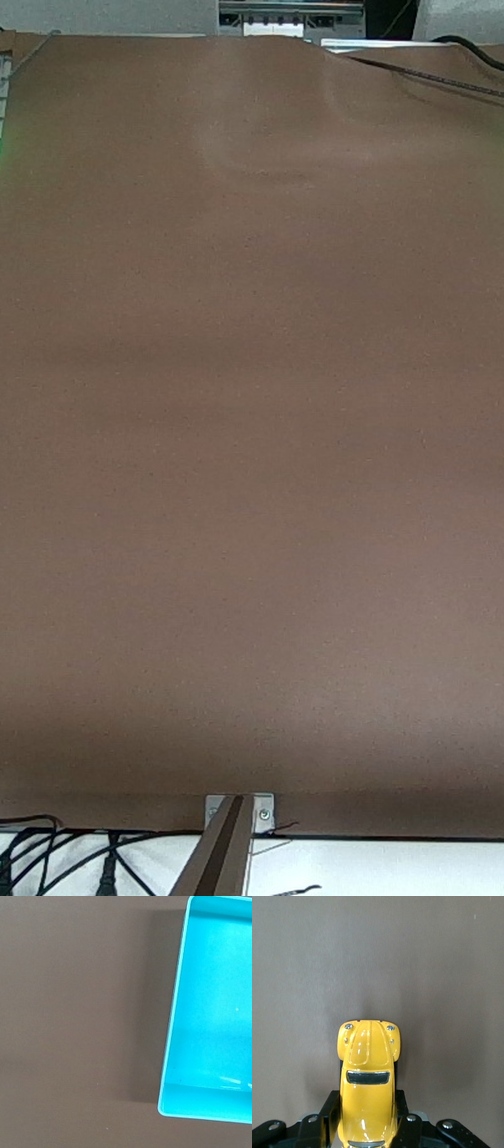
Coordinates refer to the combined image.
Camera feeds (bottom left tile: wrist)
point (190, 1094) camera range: 0.540 m.
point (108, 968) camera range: 0.524 m.
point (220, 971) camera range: 0.515 m.
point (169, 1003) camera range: 0.531 m.
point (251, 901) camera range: 0.403 m.
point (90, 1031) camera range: 0.550 m.
